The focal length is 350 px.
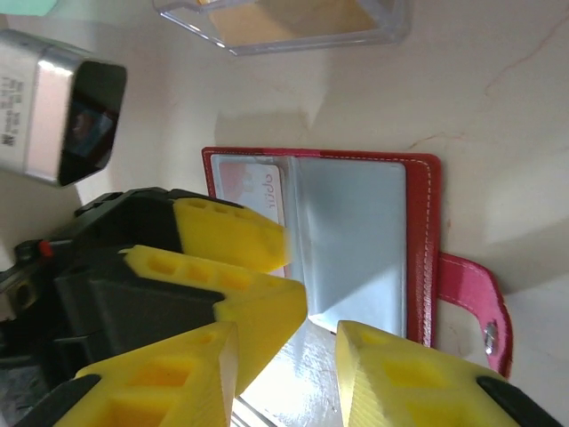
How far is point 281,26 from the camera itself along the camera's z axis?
0.546 ft

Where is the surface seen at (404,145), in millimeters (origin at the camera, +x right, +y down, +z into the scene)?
(49, -27, 140)

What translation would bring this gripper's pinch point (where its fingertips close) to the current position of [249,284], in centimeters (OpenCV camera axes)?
(-1.3, -1.0, 2.5)

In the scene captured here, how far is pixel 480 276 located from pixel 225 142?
161mm

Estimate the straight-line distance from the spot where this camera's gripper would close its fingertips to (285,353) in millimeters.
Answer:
165

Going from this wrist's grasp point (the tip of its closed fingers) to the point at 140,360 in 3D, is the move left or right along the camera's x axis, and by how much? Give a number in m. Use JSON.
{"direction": "left", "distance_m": 0.030}

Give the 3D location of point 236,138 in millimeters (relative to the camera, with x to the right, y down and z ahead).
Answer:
(-28, -46, 215)

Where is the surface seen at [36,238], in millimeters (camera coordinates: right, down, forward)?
(-97, 10, 137)

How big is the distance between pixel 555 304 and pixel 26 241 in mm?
189

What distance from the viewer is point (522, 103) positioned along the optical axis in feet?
0.356

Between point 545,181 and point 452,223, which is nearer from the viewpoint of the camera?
point 545,181

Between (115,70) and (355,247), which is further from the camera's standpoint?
(355,247)

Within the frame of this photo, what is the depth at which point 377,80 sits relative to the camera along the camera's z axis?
0.140 metres

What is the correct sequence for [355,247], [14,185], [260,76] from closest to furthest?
[14,185] < [355,247] < [260,76]

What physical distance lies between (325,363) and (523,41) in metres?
0.188

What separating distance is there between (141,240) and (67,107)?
0.261 feet

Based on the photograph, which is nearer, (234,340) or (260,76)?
(234,340)

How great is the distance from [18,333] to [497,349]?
16.3 centimetres

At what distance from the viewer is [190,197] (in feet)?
0.592

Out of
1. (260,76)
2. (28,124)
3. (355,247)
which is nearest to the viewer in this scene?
(28,124)

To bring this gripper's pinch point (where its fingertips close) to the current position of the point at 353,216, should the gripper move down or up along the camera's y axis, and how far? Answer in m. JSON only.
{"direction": "up", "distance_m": 0.032}

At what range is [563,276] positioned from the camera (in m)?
0.114

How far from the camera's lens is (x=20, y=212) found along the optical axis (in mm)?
131

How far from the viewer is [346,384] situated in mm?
81

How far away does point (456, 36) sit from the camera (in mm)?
116

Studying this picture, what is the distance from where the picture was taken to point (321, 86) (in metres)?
0.160

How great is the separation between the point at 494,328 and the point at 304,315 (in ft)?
0.232
